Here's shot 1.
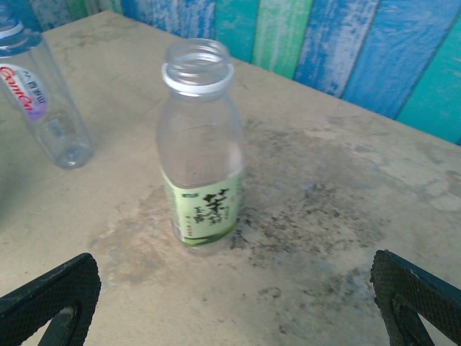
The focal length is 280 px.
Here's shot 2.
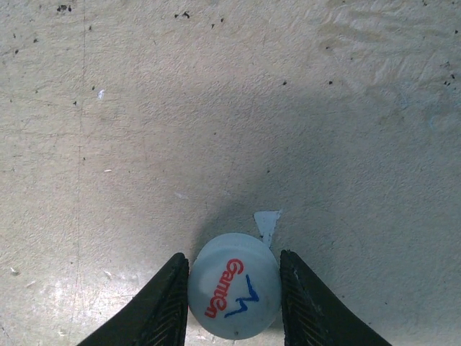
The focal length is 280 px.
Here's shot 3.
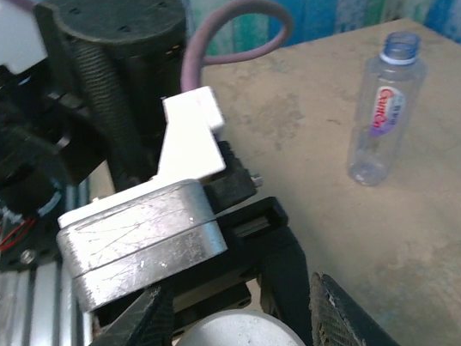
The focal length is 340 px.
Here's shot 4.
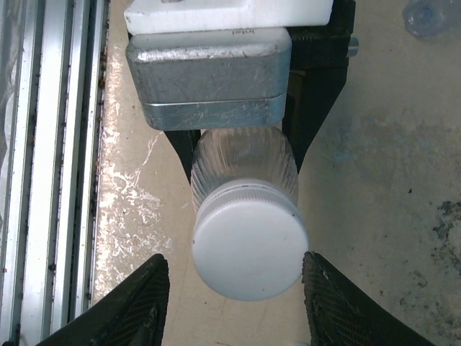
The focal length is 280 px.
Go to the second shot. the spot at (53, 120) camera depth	10.3 cm
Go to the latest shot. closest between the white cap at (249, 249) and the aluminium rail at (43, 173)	The white cap
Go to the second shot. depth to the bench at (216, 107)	9.9 cm
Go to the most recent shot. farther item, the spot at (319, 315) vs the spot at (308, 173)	The spot at (308, 173)
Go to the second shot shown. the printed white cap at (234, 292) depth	8.8 cm
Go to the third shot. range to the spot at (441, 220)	37.4 cm
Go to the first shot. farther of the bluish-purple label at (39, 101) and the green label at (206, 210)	The bluish-purple label
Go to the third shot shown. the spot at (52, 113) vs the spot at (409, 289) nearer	The spot at (52, 113)
